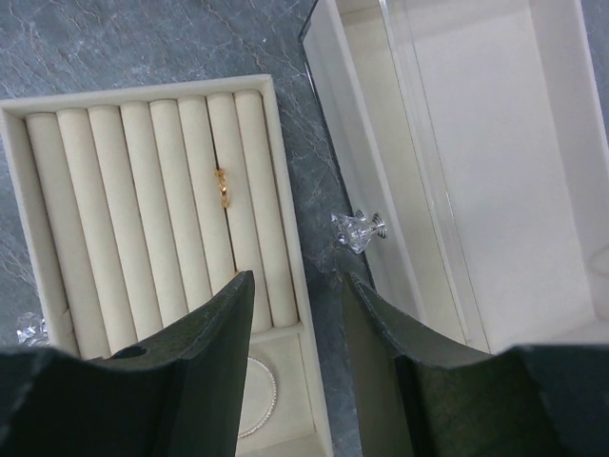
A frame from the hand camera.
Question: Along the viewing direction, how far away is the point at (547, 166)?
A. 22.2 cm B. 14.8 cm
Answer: A. 22.2 cm

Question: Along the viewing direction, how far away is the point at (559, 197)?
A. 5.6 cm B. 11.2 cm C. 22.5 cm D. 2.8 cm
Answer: C. 22.5 cm

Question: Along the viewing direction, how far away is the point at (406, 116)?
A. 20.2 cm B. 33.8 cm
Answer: A. 20.2 cm

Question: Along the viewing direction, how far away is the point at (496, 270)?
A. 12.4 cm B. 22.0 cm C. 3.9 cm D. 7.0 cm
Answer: B. 22.0 cm

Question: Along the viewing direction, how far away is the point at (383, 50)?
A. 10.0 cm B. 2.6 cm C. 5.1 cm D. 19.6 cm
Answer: D. 19.6 cm

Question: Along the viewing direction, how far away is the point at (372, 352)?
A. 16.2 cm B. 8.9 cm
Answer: B. 8.9 cm

